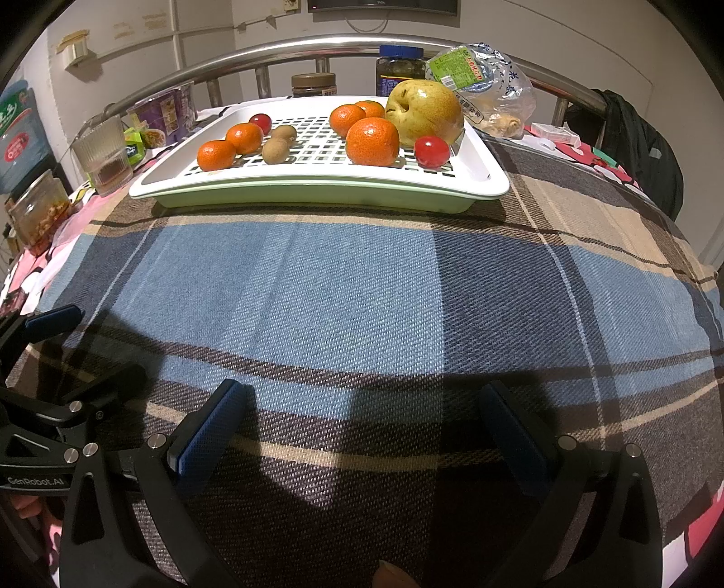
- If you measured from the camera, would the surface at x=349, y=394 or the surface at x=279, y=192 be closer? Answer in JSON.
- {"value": "surface at x=349, y=394"}
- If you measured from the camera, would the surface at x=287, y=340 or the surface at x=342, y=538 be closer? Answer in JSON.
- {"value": "surface at x=342, y=538"}
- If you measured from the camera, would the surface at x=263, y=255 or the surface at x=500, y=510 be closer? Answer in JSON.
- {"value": "surface at x=500, y=510"}
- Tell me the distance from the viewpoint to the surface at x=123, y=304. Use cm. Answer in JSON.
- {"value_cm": 13.8}
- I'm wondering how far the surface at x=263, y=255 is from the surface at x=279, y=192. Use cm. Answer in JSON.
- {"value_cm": 4.9}
